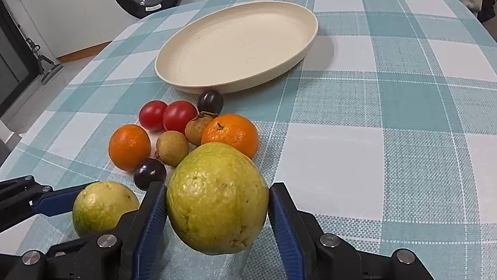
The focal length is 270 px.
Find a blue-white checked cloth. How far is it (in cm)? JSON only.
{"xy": [405, 131], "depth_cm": 16.2}
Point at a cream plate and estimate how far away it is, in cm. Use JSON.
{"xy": [239, 47], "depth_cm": 31.4}
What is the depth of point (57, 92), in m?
1.703
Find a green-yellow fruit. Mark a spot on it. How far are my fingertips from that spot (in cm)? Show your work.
Where the fingertips would meet: at (219, 198), depth ≈ 12.9 cm
Green-yellow fruit: at (218, 192), depth ≈ 9.7 cm
Forward = object depth - fingertip depth = 9.7 - 12.9 = -3.2 cm
Right of the fingertips ≈ -0.1 cm
Down from the fingertips ≈ -1.1 cm
Total distance = √(forward² + right² + down²) = √((-3.2)² + (-0.1)² + (-1.1)²) = 3.4 cm
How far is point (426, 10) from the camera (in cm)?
26.1
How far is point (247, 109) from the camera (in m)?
0.236
